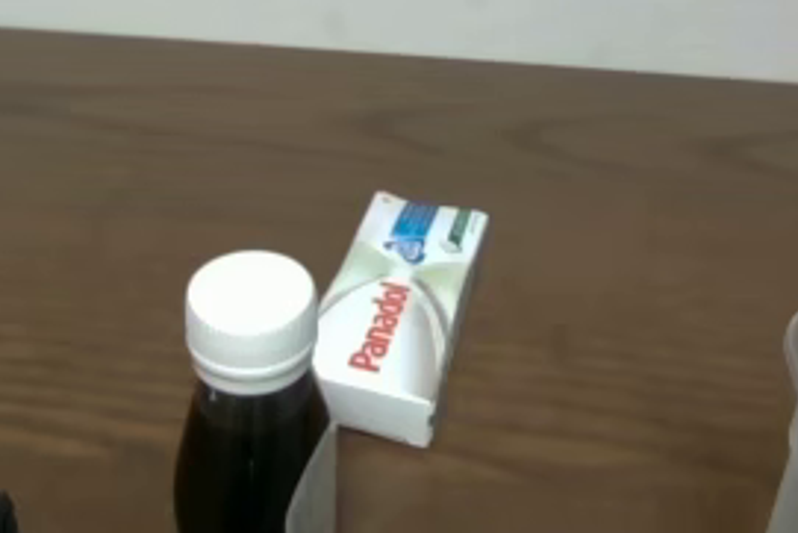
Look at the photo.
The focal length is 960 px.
**Question:** Counting pixel columns from the left edge, does the bottle near column 254, row 475 come after the middle column?
**Answer:** no

**Question:** In a horizontally flipped print of this photo, which half, left or right, should you tell a friend to check for the white cap near column 254, row 287?
**Answer:** right

